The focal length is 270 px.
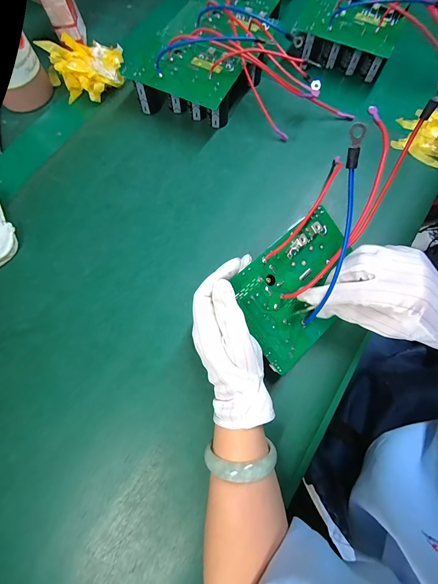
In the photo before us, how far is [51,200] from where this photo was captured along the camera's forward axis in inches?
15.40

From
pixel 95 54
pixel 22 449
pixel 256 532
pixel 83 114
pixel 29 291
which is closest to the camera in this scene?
pixel 256 532

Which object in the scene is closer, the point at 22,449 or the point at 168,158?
the point at 22,449

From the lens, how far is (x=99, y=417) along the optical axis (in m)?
0.315

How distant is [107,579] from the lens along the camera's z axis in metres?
0.264

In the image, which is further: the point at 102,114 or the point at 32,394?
the point at 102,114

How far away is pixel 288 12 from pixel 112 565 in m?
0.855

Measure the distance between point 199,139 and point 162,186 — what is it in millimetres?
108

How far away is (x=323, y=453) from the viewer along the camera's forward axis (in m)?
0.386

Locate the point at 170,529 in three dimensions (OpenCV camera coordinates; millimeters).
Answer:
(-50, 245, 282)

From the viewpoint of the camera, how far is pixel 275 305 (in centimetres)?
28.2

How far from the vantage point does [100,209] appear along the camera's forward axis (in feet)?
1.280

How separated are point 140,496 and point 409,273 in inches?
13.39

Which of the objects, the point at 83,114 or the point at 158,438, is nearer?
the point at 158,438

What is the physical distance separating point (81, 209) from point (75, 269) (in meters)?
0.090

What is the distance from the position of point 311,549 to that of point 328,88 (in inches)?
23.62

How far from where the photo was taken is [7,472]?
296 mm

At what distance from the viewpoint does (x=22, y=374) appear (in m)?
0.326

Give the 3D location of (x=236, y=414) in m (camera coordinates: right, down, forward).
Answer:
(0.016, 0.111, 0.247)

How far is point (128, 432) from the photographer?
313mm

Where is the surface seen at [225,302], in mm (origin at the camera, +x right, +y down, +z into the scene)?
(6, 10, 248)

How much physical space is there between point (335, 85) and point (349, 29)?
7.0 cm

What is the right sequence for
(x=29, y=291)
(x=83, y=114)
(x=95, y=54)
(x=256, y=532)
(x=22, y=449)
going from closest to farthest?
(x=256, y=532) < (x=22, y=449) < (x=29, y=291) < (x=95, y=54) < (x=83, y=114)
